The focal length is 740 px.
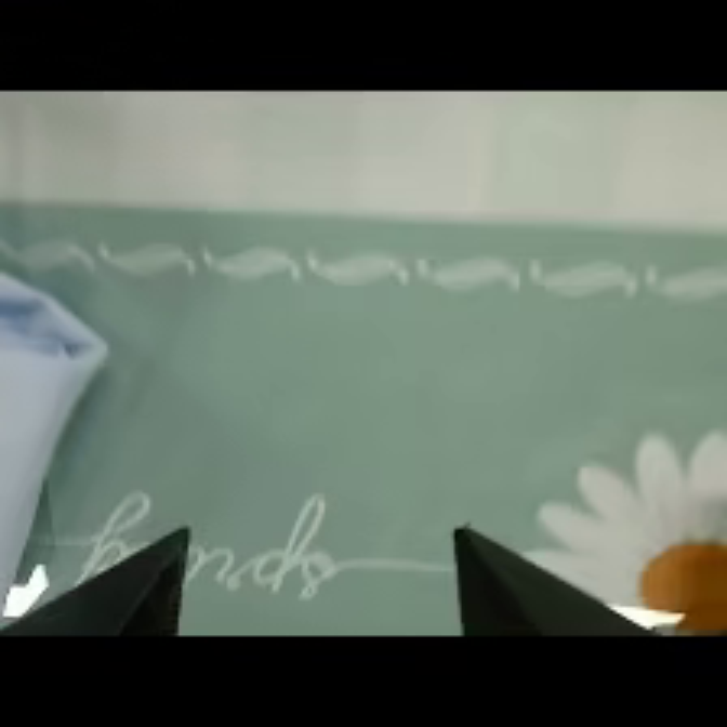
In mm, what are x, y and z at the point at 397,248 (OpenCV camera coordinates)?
(27, -51, 244)

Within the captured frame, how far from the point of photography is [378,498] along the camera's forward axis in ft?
0.90

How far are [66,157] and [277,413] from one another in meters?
0.11

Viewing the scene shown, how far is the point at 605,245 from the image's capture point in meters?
0.24

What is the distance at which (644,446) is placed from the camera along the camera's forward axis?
253 mm

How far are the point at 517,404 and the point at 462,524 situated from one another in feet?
0.16

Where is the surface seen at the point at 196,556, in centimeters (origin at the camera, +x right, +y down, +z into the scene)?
(-4.7, 6.0, 29.4)

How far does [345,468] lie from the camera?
0.27 meters

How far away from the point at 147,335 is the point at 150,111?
74mm

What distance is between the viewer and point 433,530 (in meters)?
0.28

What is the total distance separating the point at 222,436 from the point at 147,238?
7.5 cm

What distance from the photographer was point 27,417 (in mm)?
278

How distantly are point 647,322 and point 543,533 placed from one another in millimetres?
82

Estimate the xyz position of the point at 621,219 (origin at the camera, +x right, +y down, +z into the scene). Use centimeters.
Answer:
(9.6, -5.8, 23.3)

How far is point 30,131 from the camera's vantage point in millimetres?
246

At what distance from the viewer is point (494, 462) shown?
263mm

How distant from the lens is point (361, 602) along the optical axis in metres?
0.29

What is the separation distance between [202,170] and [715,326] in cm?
17.3
